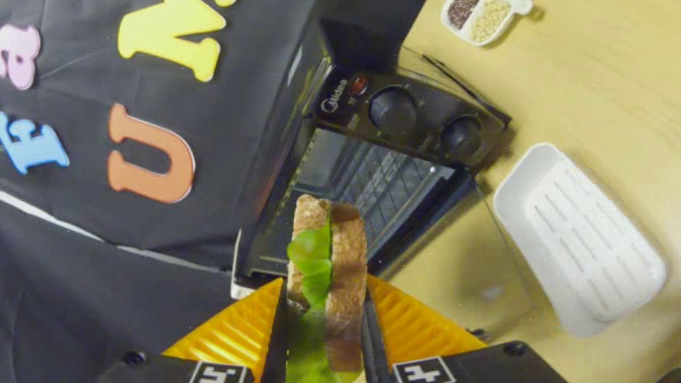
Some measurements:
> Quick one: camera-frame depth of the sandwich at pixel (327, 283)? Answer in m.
0.117 m
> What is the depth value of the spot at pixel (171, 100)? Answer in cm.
66.4 cm
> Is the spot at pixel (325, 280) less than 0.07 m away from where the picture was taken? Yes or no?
No
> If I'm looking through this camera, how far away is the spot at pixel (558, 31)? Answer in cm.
22.4 cm
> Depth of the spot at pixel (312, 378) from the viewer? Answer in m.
0.108 m
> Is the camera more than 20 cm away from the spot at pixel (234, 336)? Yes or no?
No
